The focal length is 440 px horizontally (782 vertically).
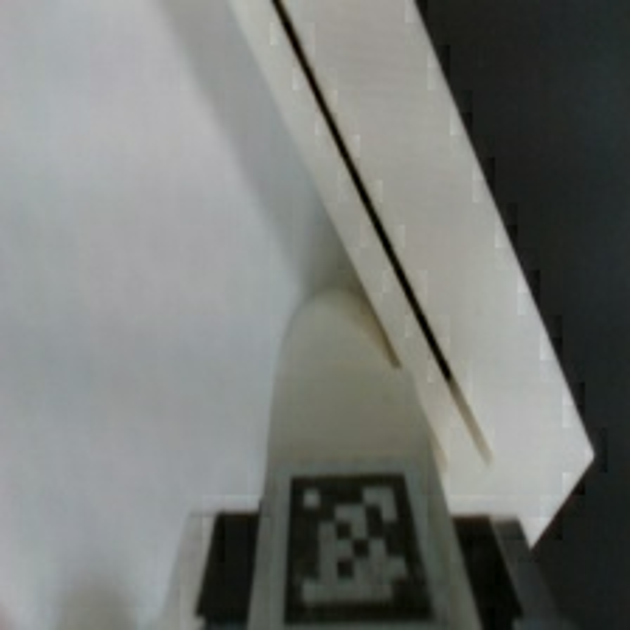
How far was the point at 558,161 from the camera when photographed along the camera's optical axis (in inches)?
4.96

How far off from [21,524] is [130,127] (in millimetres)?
75

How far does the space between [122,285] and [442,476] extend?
3.50 inches

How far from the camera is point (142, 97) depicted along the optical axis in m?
0.113

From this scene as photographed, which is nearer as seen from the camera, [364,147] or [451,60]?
[364,147]

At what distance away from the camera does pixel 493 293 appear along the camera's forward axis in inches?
4.04

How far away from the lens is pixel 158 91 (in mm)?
113

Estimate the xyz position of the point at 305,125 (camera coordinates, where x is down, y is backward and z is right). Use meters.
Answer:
(-0.022, -0.092, -0.003)

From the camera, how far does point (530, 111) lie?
123 millimetres

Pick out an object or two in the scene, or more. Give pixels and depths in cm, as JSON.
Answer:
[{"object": "leg", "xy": [350, 479], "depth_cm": 6.5}]

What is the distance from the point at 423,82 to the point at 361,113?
1.3 cm

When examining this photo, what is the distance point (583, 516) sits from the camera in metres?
0.147

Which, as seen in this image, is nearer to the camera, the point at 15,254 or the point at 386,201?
the point at 386,201

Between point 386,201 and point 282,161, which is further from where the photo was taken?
point 282,161

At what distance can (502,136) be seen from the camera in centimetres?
12.3

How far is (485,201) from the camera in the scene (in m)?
0.098

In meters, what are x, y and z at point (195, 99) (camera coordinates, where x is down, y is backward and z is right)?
(-0.030, -0.114, -0.032)

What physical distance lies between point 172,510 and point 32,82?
75 millimetres
